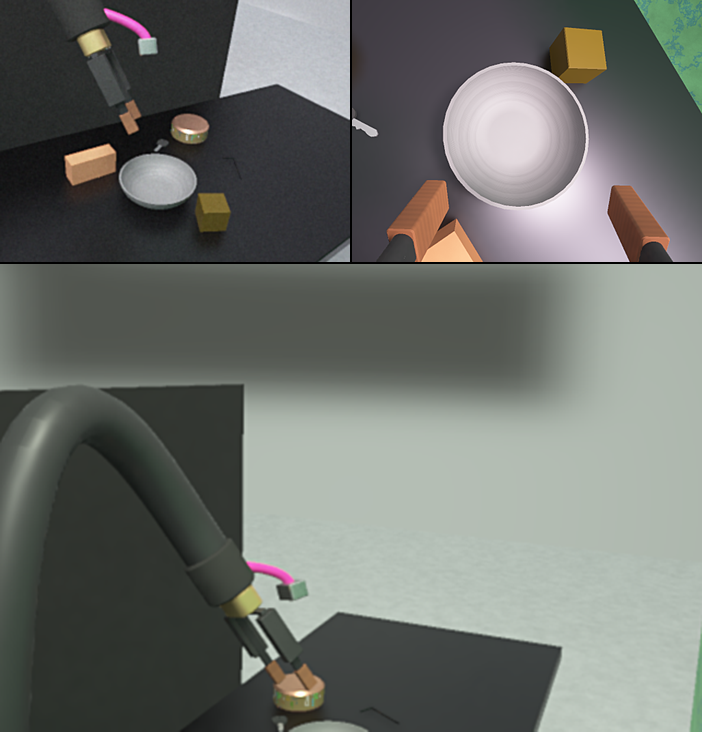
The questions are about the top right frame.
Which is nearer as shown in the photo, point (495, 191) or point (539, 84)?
point (495, 191)

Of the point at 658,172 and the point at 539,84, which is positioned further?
the point at 658,172

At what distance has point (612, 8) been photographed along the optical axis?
1.011ft

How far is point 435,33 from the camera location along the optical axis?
241mm

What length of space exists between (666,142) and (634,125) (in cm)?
5.1

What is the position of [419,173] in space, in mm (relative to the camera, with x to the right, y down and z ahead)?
(-102, 40, 217)

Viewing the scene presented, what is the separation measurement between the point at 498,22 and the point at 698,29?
19.10 inches

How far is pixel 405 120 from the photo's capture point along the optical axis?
22.1 centimetres

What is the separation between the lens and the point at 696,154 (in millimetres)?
308

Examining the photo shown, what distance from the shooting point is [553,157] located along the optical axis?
0.802ft

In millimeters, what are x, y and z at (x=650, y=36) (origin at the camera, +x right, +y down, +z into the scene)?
(172, -132, 319)

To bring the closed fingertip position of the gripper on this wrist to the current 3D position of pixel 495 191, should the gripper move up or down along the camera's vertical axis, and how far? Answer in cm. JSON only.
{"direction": "down", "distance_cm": 2.5}

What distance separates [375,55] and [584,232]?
0.922 feet

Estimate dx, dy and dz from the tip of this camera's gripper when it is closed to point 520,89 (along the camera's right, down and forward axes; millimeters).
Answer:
(-7, -76, 134)

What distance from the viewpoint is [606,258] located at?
253 mm

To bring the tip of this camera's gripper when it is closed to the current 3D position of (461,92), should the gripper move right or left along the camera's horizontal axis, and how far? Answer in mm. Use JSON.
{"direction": "left", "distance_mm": 59}

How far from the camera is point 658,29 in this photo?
0.577 metres

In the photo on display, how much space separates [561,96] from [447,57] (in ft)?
0.414

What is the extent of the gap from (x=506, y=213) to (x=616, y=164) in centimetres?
14.1

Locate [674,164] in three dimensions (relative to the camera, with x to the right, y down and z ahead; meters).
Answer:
(0.191, 0.044, 0.296)

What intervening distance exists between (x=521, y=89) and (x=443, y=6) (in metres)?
0.123

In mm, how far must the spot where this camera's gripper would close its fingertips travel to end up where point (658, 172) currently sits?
243

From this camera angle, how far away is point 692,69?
0.555 metres

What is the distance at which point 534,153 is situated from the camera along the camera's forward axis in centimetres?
24.5
